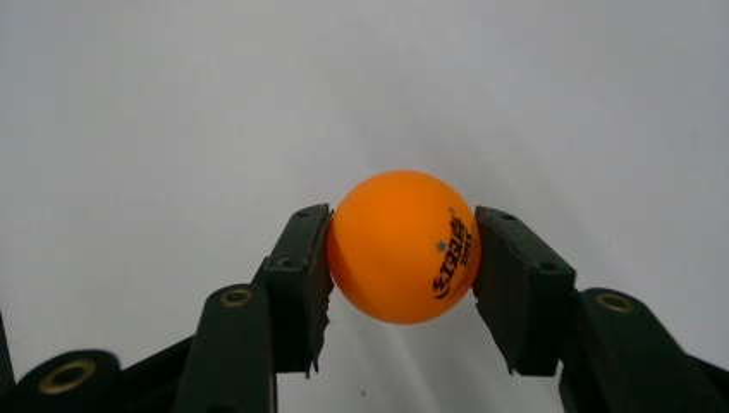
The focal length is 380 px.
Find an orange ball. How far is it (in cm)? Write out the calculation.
Pixel: (403, 245)
Edges: (349, 193), (456, 300)
Apparent size = sqrt((456 - 349)^2 + (300 - 193)^2) = 151 px
Real size ≈ 3.5 cm
Depth = focal length * real size / apparent size = 380 * 3.5 / 151 = 8.8 cm
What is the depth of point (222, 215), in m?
0.181
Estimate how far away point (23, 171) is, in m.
0.189
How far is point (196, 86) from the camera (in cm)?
20.6
